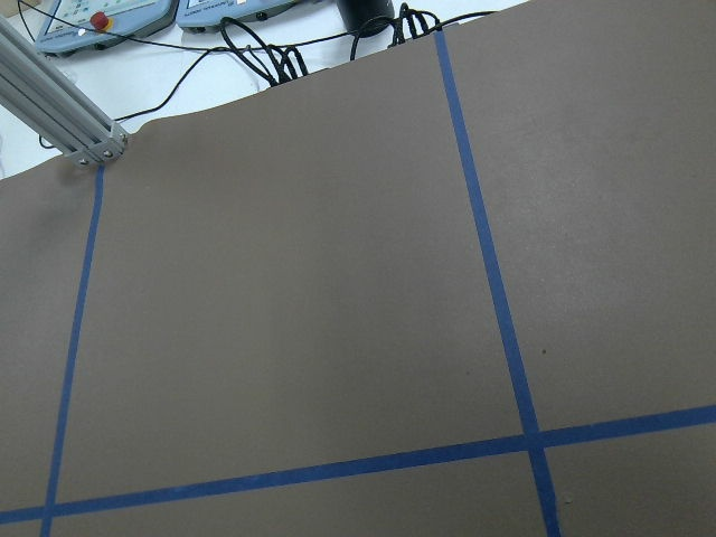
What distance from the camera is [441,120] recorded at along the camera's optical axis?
1.553 ft

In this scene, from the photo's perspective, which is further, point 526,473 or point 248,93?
point 248,93

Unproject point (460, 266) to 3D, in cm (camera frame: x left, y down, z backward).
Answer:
(-8.0, 0.0, -40.5)

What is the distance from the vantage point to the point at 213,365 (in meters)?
0.437

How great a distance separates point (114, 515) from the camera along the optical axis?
0.406 metres

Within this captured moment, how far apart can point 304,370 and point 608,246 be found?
24.6 centimetres

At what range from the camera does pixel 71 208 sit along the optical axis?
58.3cm

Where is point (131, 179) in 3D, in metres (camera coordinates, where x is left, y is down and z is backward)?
(0.251, -0.097, -0.572)

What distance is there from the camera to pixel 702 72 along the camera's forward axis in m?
0.411

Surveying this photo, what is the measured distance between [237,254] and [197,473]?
19.0 centimetres

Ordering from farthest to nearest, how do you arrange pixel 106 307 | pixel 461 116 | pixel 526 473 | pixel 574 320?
pixel 106 307 > pixel 461 116 > pixel 574 320 > pixel 526 473

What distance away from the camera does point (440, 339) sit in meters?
0.385

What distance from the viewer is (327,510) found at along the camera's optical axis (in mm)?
358

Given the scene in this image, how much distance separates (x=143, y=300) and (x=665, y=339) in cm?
43.4

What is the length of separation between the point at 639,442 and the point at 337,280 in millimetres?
244

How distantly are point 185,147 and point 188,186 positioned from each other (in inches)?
2.22

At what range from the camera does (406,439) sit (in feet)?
1.186

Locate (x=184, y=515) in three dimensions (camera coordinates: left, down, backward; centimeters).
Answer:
(13.1, 18.7, -38.8)

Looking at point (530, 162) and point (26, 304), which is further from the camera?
point (26, 304)

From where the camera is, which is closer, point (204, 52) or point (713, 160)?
point (713, 160)

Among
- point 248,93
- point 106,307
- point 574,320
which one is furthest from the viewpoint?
point 248,93

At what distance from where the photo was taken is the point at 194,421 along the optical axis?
42.0 centimetres

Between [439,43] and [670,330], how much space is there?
13.49 inches
